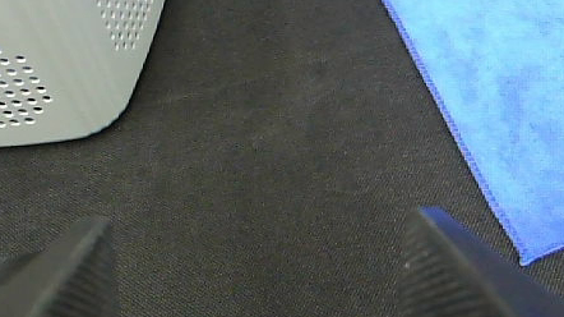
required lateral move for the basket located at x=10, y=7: left
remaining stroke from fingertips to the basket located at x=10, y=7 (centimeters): 23
